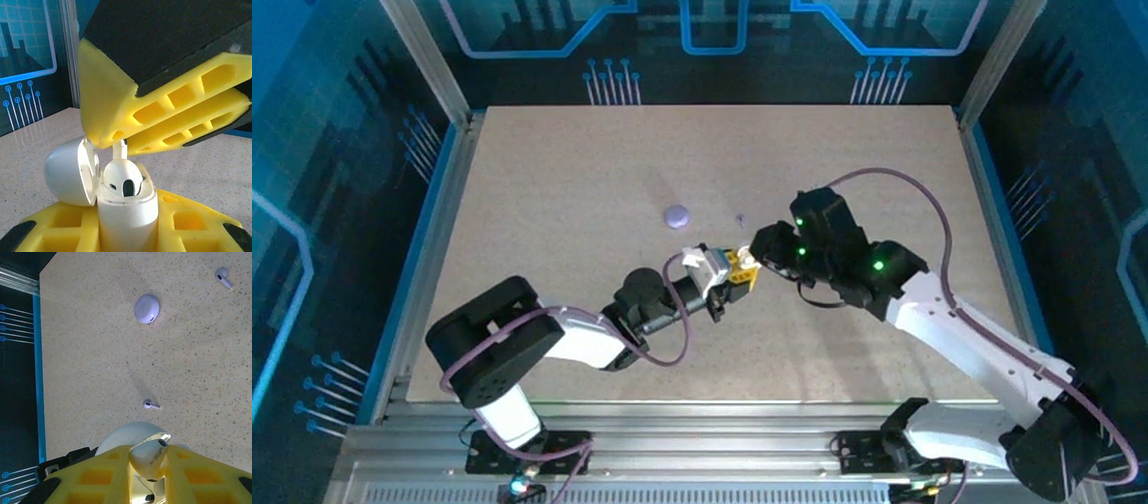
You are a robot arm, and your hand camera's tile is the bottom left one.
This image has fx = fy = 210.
What distance lies between the closed round lavender pebble @ (147, 309) and the tips of the gripper (millimeters)?
From the fingertips, the distance to the closed round lavender pebble @ (147, 309) comes to 296 millimeters.
